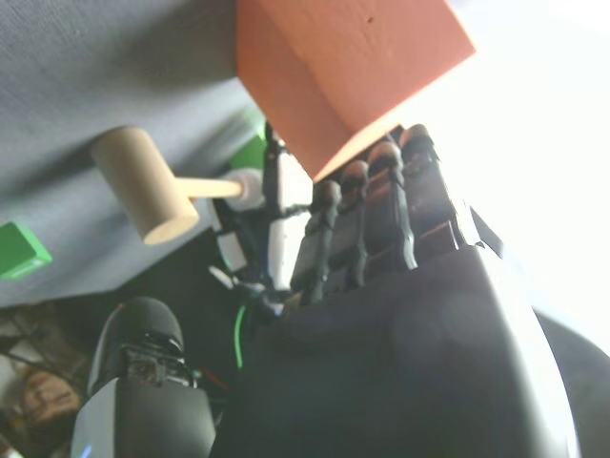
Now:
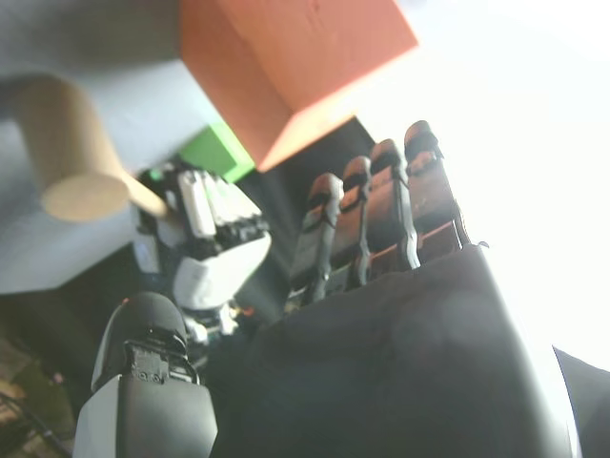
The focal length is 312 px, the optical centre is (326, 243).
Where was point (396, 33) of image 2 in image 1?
[454, 41]
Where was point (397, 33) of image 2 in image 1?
[454, 41]
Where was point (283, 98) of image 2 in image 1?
[342, 118]
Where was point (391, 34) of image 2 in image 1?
[449, 43]
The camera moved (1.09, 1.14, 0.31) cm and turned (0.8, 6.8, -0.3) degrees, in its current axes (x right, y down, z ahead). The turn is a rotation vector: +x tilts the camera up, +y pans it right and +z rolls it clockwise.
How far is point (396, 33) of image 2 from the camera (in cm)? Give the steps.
Match in image 1: (454, 41)
Lens distortion: small
Without the rotation = (454, 41) rotated by (-0.8, -6.8, 0.3) degrees = (413, 56)
Parallax in y = 56 - 33 = 23 px
Pixels from centre = 56 - 243 = -187 px
Depth = (focal length × move down - pixels from centre × move ahead) / parallax = (312 × 1.14 - (-187) × 0.31) / 23 = (355.68 - (-57.97)) / 23 = 413.65 / 23 = 18.0 cm
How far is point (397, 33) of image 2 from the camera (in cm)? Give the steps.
Match in image 1: (454, 41)
Lens distortion: small
Without the rotation = (454, 41) rotated by (-0.8, -6.8, 0.3) degrees = (413, 56)
Parallax in y = 56 - 33 = 23 px
Pixels from centre = 56 - 243 = -187 px
Depth = (focal length × move down - pixels from centre × move ahead) / parallax = (312 × 1.14 - (-187) × 0.31) / 23 = (355.68 - (-57.97)) / 23 = 413.65 / 23 = 18.0 cm
